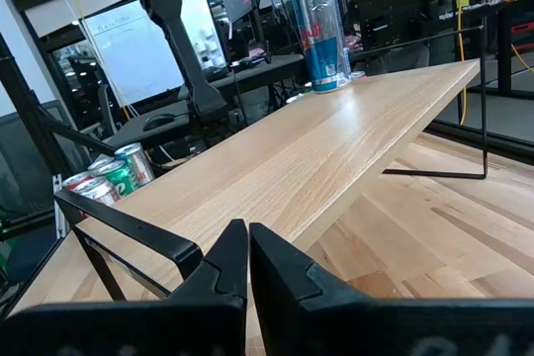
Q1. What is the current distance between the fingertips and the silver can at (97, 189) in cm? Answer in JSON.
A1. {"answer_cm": 42.3}

